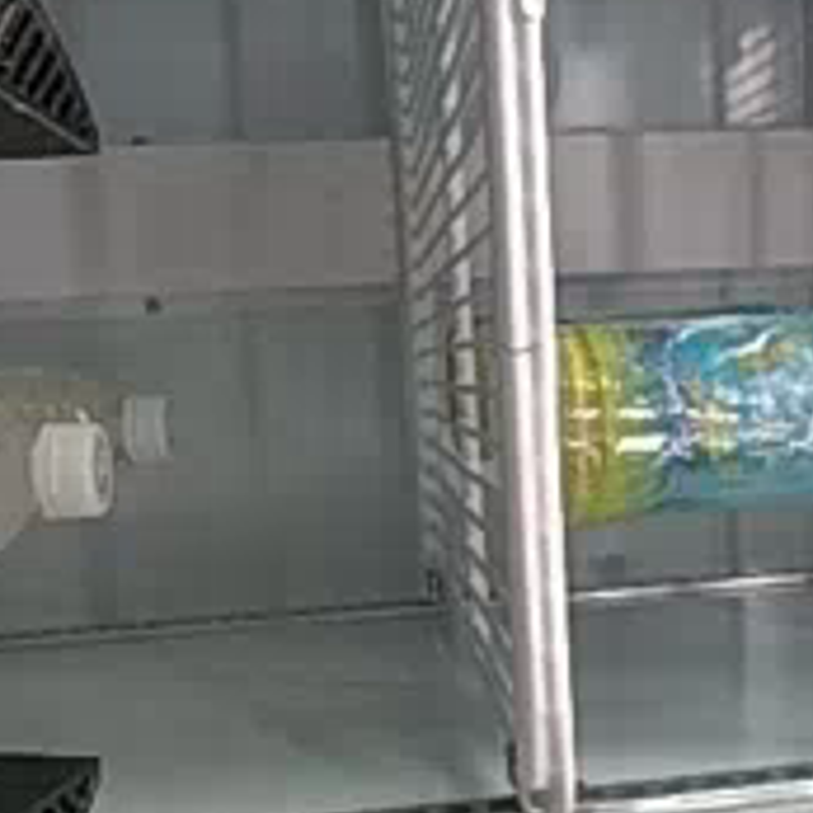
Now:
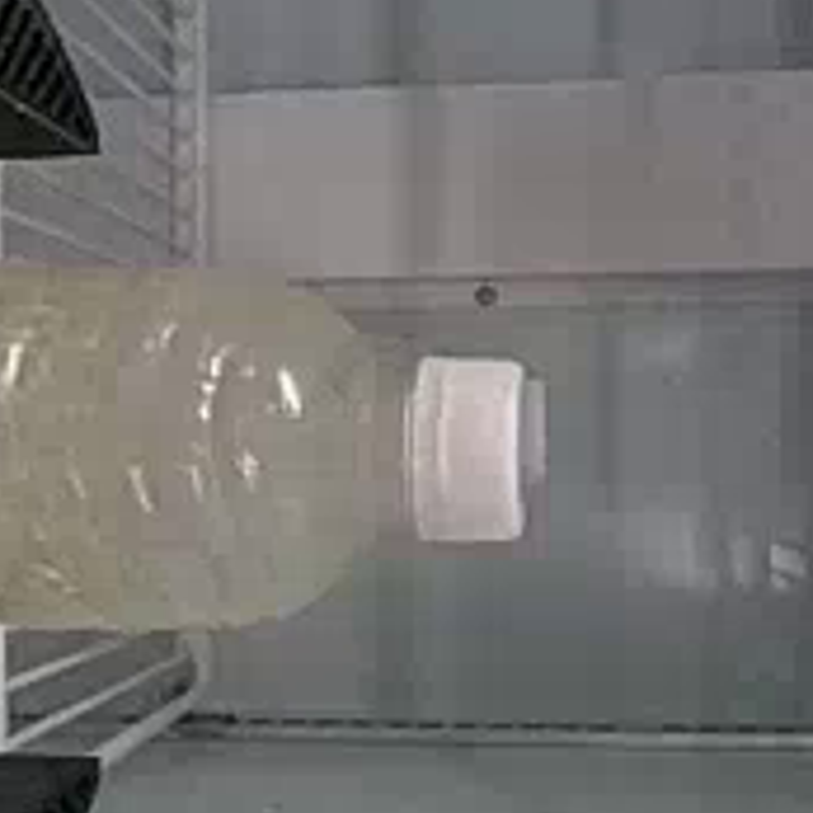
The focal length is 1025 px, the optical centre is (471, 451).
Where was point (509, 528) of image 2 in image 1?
[94, 509]
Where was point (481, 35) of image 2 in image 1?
[133, 102]
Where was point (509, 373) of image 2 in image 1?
[90, 434]
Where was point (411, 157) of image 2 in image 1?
[82, 203]
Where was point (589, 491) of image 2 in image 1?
[240, 447]
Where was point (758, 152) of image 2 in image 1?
[343, 199]
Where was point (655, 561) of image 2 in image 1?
[292, 494]
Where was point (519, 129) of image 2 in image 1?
[165, 181]
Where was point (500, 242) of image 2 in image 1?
[157, 267]
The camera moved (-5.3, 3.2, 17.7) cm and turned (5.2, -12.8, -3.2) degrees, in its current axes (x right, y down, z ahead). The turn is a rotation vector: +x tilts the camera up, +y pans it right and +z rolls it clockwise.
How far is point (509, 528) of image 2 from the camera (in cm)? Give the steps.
Same point in image 1: (94, 509)
Lens distortion: small
Without the rotation = (94, 509) rotated by (-5.2, 12.8, 3.2) degrees = (331, 584)
Shift in x = 331 − 509 = -178 px
Pixels from centre = 331 − 471 = -140 px
Depth = (focal length × move right − pixels from centre × move ahead) / shift = (1025 × (-5.3) − (-140) × 17.7) / (-178) = (-5432.5 − (-2478)) / (-178) = -2954.5 / (-178) = 16.6 cm
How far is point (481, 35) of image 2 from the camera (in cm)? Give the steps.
Same point in image 1: (133, 102)
Lens distortion: small
Without the rotation = (133, 102) rotated by (-5.2, 12.8, 3.2) degrees = (394, 205)
Shift in y = 205 − 35 = 170 px
Pixels from centre = 205 − 451 = -246 px
Depth = (focal length × move down − pixels from centre × move ahead) / shift = (1025 × 3.2 − (-246) × 17.7) / 170 = (3280 − (-4354.2)) / 170 = 7634.2 / 170 = 44.9 cm
